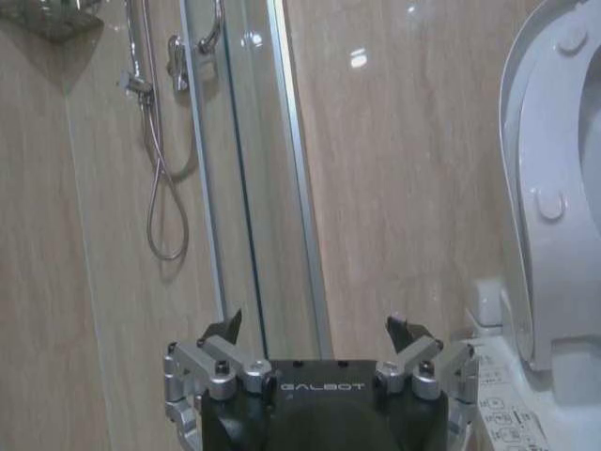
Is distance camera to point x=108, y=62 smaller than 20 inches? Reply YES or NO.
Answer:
NO
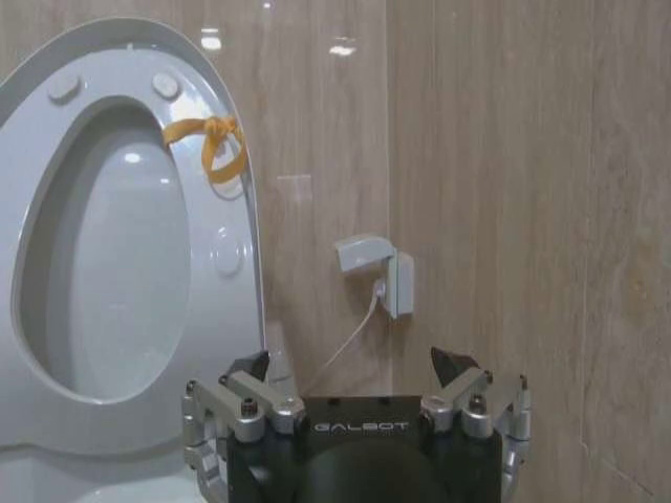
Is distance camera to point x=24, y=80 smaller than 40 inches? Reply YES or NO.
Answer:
YES
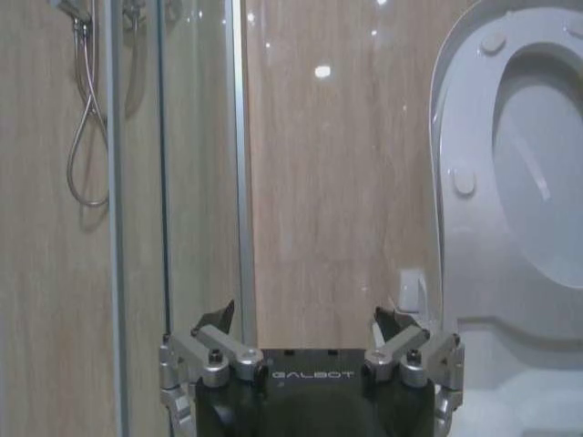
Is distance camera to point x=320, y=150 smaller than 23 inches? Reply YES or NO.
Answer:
NO
